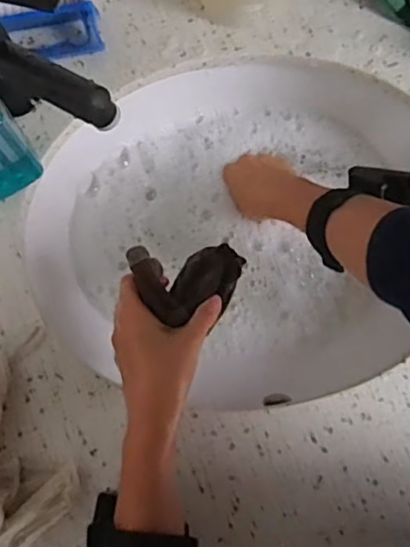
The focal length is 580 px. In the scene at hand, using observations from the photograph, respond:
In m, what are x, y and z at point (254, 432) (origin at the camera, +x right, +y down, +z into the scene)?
(0.038, 0.123, 0.485)

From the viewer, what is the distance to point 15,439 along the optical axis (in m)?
0.49

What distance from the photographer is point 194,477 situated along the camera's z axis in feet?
1.56

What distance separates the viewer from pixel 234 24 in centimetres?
54.7

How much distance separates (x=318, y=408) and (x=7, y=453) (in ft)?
0.83

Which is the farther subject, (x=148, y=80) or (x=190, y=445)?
(x=148, y=80)

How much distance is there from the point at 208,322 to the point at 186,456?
10.5 cm

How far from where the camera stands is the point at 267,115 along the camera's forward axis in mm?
634

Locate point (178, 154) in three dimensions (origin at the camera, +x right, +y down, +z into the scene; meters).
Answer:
(-0.030, -0.135, 0.631)

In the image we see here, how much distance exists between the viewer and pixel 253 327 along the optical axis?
0.60 meters

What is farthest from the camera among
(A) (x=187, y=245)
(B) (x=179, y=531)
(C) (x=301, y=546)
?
(A) (x=187, y=245)

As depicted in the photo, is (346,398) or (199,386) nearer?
(346,398)

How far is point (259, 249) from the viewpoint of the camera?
61.1 cm

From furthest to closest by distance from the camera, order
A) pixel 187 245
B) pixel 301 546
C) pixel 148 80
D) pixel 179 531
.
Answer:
pixel 187 245 > pixel 148 80 > pixel 301 546 > pixel 179 531

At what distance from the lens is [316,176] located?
24.14 inches

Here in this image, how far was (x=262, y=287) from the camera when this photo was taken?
0.61m

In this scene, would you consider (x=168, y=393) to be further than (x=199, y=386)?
No

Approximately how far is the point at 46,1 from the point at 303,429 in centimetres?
37.6

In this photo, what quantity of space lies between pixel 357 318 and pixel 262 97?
261 mm

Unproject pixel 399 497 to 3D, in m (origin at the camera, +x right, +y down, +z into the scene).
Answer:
(0.148, 0.167, 0.476)

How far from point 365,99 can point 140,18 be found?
25.2 cm

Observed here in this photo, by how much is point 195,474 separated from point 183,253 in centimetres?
22.0

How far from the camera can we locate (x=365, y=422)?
1.591 feet
